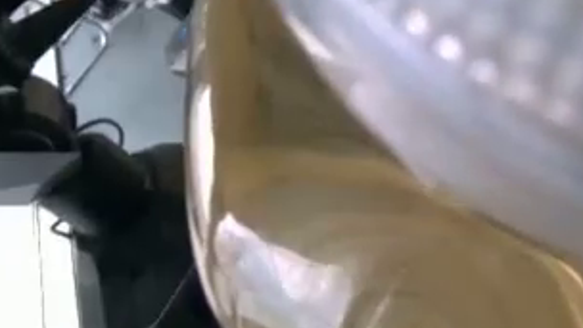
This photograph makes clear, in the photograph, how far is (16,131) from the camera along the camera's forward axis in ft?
1.884

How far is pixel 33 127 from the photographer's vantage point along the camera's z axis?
0.584 metres

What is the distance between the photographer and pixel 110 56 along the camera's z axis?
2.948 meters

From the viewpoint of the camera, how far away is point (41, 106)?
0.601 m

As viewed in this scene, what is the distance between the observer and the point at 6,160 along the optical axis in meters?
0.570

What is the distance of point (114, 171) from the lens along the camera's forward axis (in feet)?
2.133
